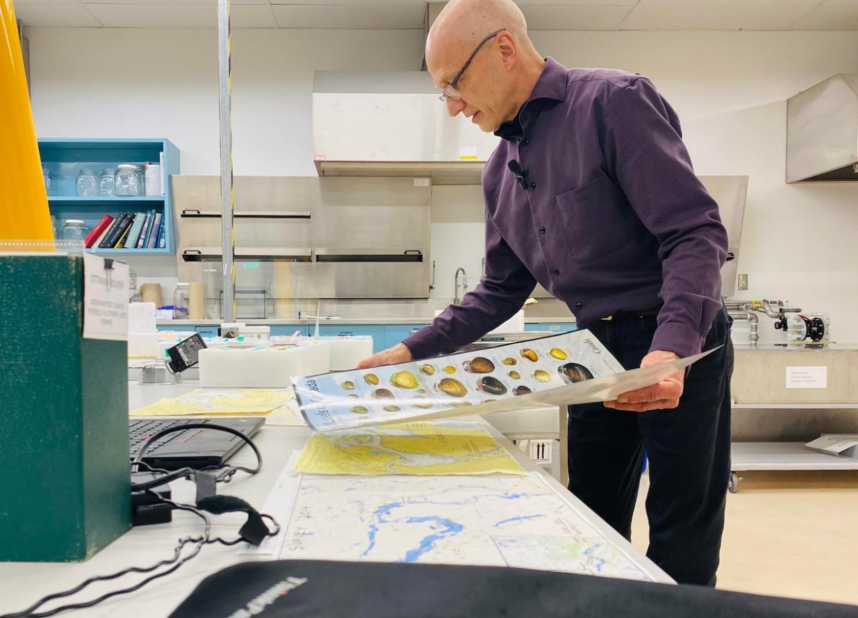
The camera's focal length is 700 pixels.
The point at (x=599, y=300) has a depth from the camera of 5.2 ft.
The scene depth at the black trousers at (x=666, y=450) is 4.9 ft.
From the lens, the laptop computer at (x=190, y=440) is about 3.6 ft away.
The depth of the point at (x=597, y=91) exceeds that of the shirt cuff at (x=677, y=340) by 0.9 ft.
In camera coordinates, the point at (x=72, y=372) has a depth of 2.4 ft.
The black trousers at (x=666, y=450) and the shirt cuff at (x=677, y=340) sit about 1.1 ft from each other.
From where the picture was taken, the point at (x=4, y=307) is about 2.4 ft away.
